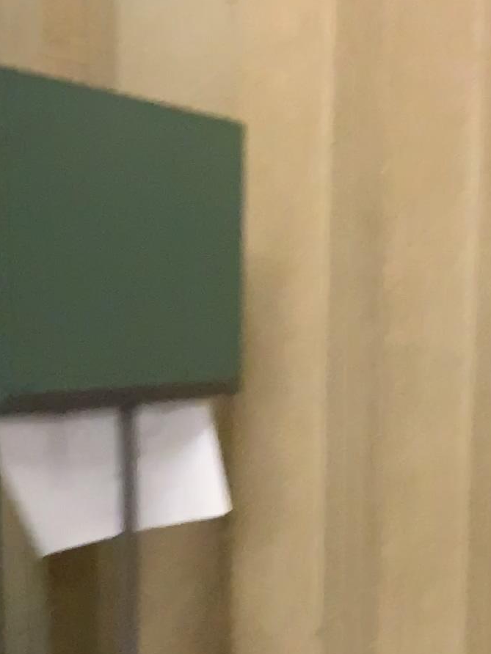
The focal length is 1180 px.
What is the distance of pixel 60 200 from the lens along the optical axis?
150 cm

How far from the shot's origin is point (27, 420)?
4.92 feet

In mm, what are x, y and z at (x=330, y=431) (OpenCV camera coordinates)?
(141, 174, 1959)

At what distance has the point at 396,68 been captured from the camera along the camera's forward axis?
186cm

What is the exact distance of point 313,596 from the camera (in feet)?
6.64

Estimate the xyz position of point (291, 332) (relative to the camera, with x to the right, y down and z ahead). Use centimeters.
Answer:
(8, 1, 199)

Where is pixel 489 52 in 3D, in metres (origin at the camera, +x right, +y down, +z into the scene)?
(0.38, -0.43, 1.89)

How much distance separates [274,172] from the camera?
1.97 m

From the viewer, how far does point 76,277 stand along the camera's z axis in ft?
5.02

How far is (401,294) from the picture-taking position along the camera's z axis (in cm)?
188

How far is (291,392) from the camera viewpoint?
2.00m

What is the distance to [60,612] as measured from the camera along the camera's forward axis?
9.56ft
